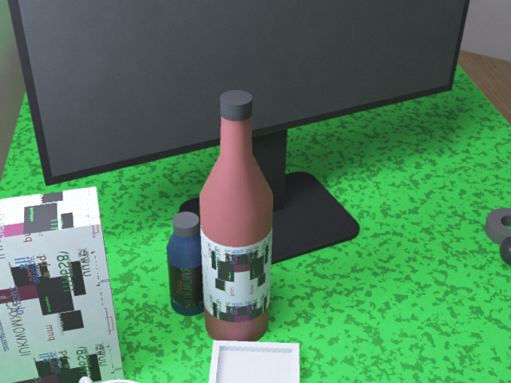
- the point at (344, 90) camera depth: 35.4 inches
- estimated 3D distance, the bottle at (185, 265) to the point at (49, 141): 8.0 inches
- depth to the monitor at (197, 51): 30.5 inches
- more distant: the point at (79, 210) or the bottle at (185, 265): the bottle at (185, 265)
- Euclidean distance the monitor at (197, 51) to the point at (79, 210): 9.6 inches
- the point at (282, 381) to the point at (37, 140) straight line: 14.7 inches
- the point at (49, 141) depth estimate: 29.7 inches
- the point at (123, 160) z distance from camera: 31.9 inches
